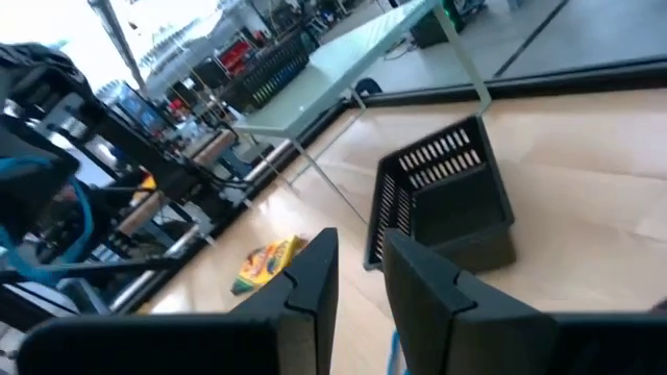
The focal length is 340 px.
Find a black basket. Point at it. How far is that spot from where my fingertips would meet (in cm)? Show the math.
Where the fingertips would meet: at (365, 243), depth: about 10.9 cm
Black basket: at (251, 90), depth: about 51.4 cm
Forward = object depth - fingertip depth = 51.4 - 10.9 = 40.5 cm
Right of the fingertips: about -13.3 cm
Down from the fingertips: about -16.5 cm
Straight-line distance = sqrt(forward^2 + right^2 + down^2) = sqrt(40.5^2 + (-13.3)^2 + (-16.5)^2) = 45.7 cm
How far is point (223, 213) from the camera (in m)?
0.707
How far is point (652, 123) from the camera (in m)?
0.259
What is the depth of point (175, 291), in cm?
62.3
